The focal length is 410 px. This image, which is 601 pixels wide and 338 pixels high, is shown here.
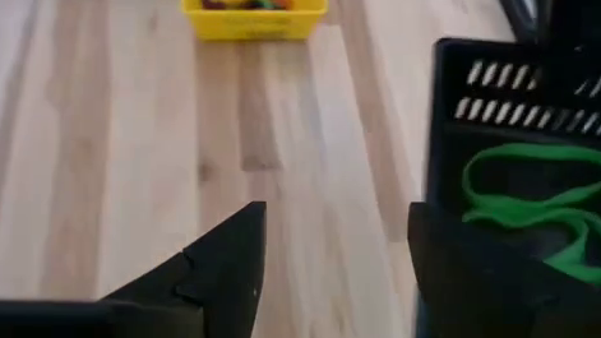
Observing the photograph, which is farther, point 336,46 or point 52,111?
point 336,46

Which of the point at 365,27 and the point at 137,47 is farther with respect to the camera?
the point at 365,27

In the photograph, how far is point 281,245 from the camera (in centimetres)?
38.8

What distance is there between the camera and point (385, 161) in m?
0.431

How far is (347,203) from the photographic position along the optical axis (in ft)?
1.346

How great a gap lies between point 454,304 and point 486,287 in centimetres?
1.4

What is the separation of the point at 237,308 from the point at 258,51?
0.423 meters

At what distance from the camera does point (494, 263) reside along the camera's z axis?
0.234ft

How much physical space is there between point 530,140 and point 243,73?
12.54 inches

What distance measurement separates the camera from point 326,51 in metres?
0.477

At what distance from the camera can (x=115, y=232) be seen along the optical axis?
0.377m

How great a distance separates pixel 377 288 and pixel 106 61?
36.5cm

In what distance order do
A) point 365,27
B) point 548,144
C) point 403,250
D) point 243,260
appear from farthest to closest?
point 365,27
point 403,250
point 548,144
point 243,260

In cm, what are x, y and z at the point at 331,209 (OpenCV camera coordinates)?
(3.0, 3.9, 40.6)

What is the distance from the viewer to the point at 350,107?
1.483 ft

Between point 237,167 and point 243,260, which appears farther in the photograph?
point 237,167

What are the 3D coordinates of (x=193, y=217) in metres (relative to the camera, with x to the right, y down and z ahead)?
(-0.100, 0.045, 0.389)

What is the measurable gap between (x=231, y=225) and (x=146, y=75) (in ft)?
1.310

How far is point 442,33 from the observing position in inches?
19.86

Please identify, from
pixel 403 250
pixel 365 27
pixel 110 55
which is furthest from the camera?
pixel 365 27

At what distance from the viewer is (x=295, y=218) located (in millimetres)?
399

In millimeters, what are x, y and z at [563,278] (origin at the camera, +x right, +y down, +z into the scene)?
(42, 17, 66)

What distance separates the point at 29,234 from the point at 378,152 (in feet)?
1.110
